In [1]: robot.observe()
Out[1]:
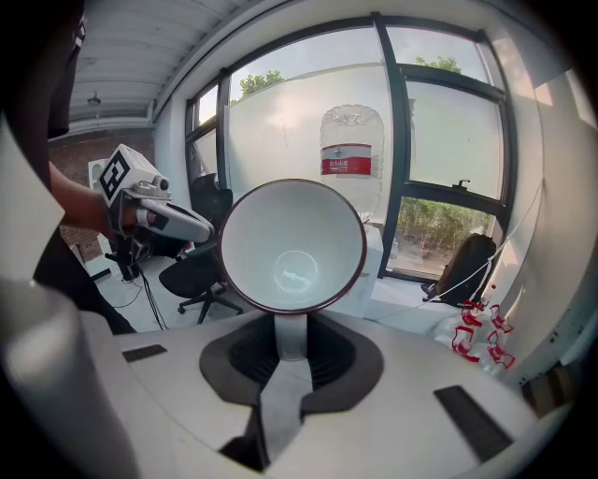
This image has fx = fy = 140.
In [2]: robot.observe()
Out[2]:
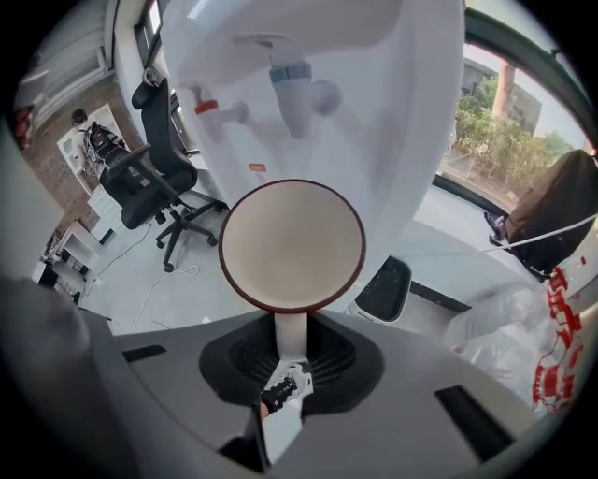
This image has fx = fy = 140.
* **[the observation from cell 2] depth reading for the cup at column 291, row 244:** 93 millimetres
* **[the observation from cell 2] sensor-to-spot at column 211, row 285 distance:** 717 millimetres
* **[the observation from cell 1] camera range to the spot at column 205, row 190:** 1033 millimetres
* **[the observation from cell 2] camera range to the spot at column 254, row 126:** 140 millimetres
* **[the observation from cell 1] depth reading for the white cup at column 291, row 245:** 100 millimetres
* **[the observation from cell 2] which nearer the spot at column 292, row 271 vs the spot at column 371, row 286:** the spot at column 292, row 271
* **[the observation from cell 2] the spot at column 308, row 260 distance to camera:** 90 millimetres
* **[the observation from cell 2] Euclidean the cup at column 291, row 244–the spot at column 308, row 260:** 16 millimetres
